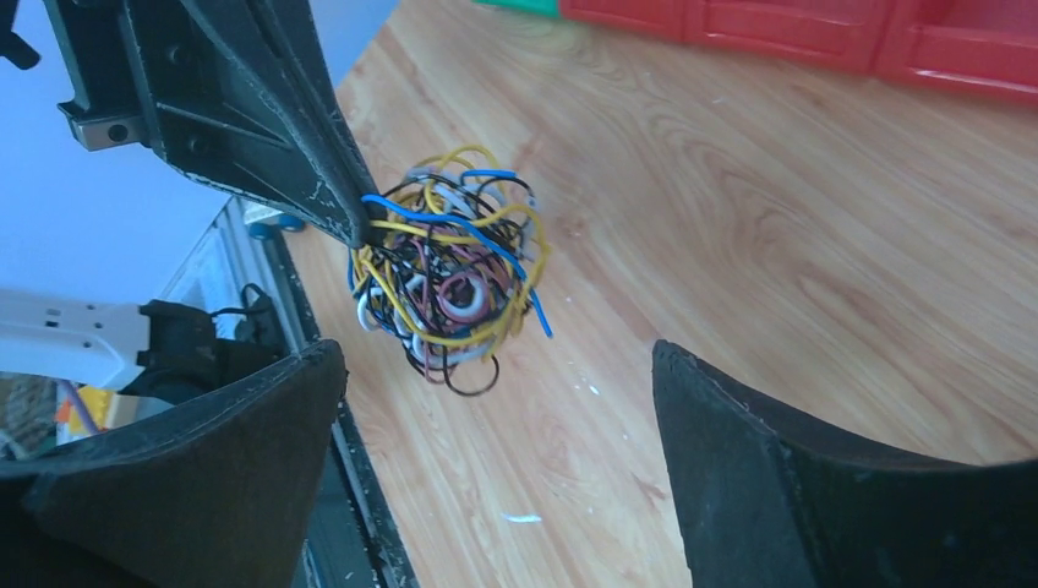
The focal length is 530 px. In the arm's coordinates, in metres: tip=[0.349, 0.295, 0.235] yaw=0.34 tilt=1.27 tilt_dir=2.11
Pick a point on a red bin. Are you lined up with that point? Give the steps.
Red bin: at (819, 31)
Where the gripper would land, going straight down: (697, 418)
Error right in the picture: about 0.105 m
Error up in the picture: about 0.205 m
Picture right, in the arm's axes = (cos(yaw), sin(yaw)) = (cos(0.34), sin(0.34)) = (0.943, 0.333)
Picture up, in the arm's axes = (-sin(yaw), cos(yaw)) = (-0.333, 0.943)
Move = error right * picture right + error up * picture up = 0.105 * (0.943, 0.333) + 0.205 * (-0.333, 0.943) = (0.031, 0.228) m
Target = tip + move = (0.349, 0.295) + (0.031, 0.228) = (0.380, 0.523) m
Length of the move = sqrt(0.031^2 + 0.228^2) = 0.230 m
Lined up (within 0.02 m)? 0.230 >= 0.02, so no
